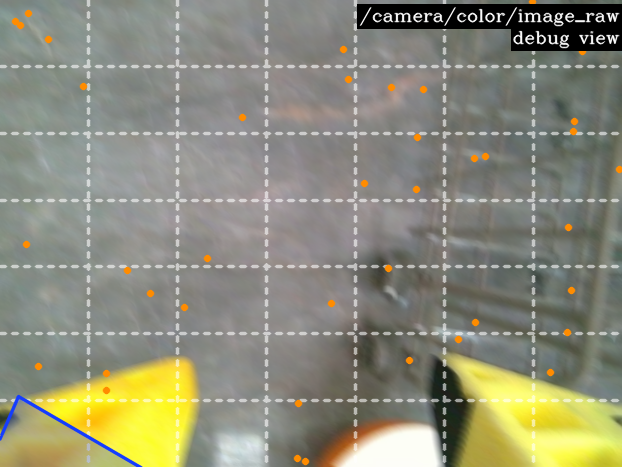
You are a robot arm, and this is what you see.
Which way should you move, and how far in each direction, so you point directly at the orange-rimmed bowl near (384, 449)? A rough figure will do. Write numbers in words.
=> forty-five millimetres right / one hundred forty-seven millimetres down
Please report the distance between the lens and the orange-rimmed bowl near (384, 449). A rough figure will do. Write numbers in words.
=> two hundred thirty-two millimetres
